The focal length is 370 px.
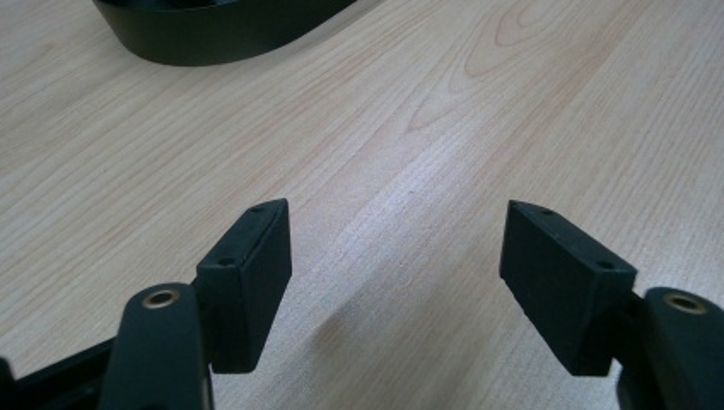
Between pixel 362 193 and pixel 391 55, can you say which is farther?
pixel 391 55

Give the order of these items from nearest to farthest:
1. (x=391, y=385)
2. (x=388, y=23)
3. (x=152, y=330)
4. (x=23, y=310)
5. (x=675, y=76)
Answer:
(x=152, y=330) → (x=391, y=385) → (x=23, y=310) → (x=675, y=76) → (x=388, y=23)

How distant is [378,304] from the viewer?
0.12 meters

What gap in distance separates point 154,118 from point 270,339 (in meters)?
0.13

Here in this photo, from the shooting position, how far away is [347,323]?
0.12m

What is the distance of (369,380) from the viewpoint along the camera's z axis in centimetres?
11.0

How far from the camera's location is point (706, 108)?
15.7 cm

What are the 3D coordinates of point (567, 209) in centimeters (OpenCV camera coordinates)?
(7.6, 0.1, 13.6)

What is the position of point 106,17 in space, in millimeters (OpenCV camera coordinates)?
(-139, -102, 200)

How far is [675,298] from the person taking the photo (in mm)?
63

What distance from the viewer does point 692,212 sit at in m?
0.13

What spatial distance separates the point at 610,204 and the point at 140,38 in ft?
0.77

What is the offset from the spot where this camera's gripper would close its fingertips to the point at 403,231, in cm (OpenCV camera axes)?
(0.6, 0.2, 2.3)

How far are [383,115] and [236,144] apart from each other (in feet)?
0.22

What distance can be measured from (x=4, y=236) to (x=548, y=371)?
206 millimetres

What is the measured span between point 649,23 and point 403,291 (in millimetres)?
195

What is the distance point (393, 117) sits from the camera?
16.9cm

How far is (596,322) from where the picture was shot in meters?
0.07

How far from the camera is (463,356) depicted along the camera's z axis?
0.365ft

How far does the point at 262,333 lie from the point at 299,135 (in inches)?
4.20

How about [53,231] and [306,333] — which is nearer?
[306,333]

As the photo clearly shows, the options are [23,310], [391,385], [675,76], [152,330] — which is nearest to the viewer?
[152,330]

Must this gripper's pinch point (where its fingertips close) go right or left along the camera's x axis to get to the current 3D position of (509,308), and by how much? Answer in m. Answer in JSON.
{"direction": "right", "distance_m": 0.038}

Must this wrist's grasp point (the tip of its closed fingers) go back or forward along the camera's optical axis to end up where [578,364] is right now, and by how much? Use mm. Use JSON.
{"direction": "back", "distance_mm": 42}

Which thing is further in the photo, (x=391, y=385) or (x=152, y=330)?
(x=391, y=385)

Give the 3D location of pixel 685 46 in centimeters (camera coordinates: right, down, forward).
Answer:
(15.7, -7.7, 17.9)

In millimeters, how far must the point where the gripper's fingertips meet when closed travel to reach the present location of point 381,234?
23
